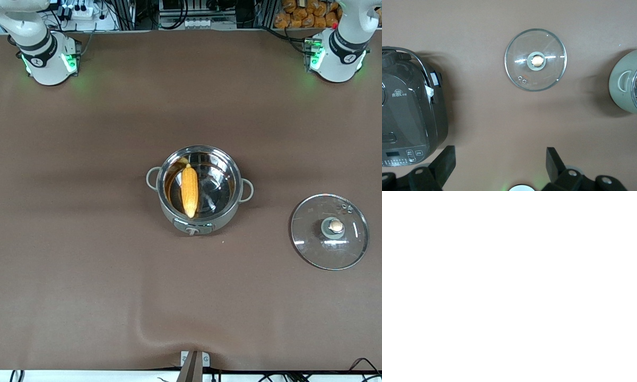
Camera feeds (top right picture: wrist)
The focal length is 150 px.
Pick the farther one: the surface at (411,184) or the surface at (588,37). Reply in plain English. It's the surface at (588,37).
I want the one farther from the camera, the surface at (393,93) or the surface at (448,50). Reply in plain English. The surface at (448,50), it's more distant.
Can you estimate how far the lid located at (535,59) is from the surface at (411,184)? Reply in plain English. roughly 538 millimeters
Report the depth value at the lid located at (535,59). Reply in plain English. The lid located at (535,59) sits about 571 millimeters away.
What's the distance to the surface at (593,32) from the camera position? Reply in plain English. 584 millimeters, roughly.
